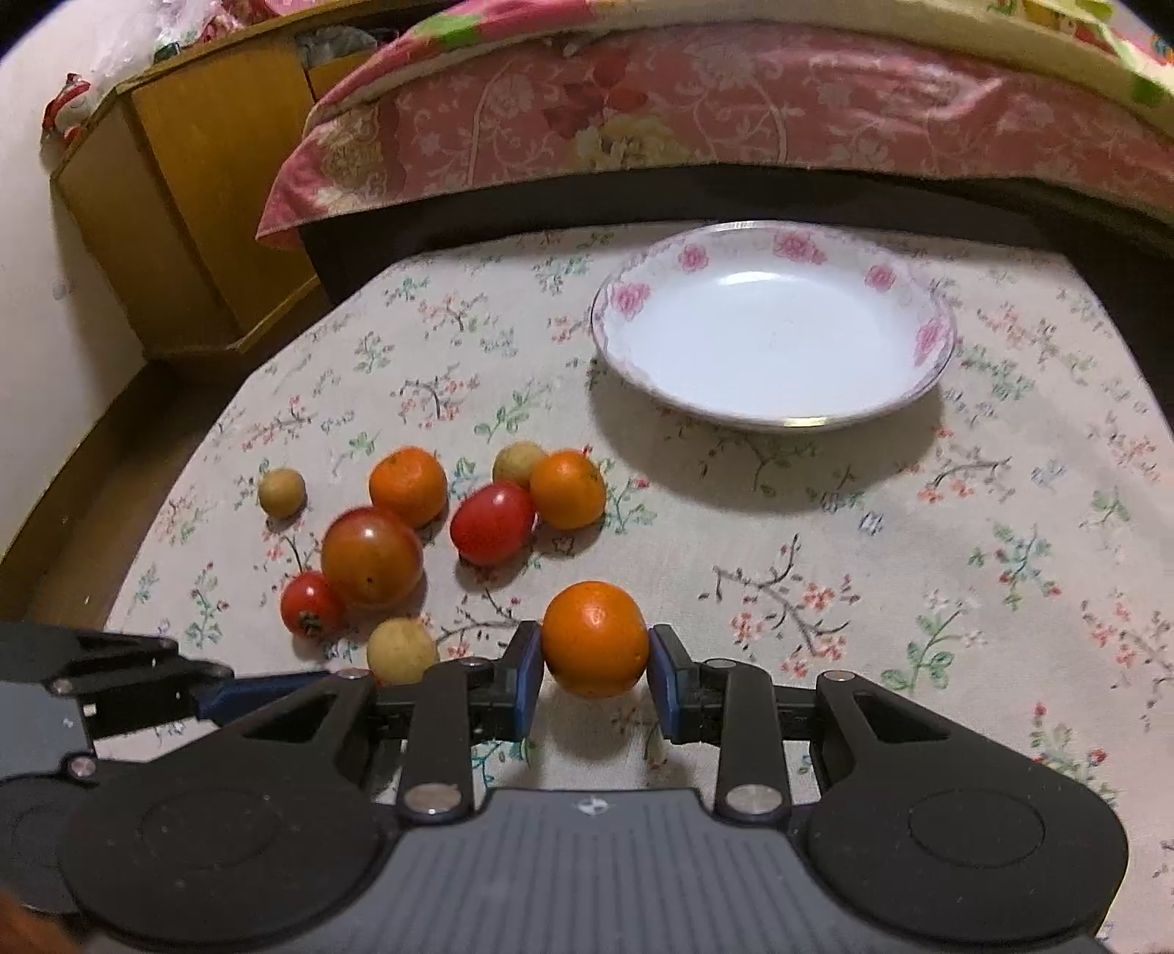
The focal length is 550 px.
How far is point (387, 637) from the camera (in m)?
0.18
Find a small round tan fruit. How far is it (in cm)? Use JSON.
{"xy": [401, 647], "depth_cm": 17.8}
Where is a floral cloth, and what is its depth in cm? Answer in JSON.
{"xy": [972, 548], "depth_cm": 17.4}
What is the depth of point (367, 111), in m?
0.36
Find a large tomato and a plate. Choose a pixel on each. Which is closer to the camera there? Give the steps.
Large tomato: pixel (491, 525), depth ≈ 20.2 cm
Plate: pixel (756, 326), depth ≈ 27.1 cm
Depths: 20.2 < 27.1
Closer to the camera: large tomato
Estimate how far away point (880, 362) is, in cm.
23.3
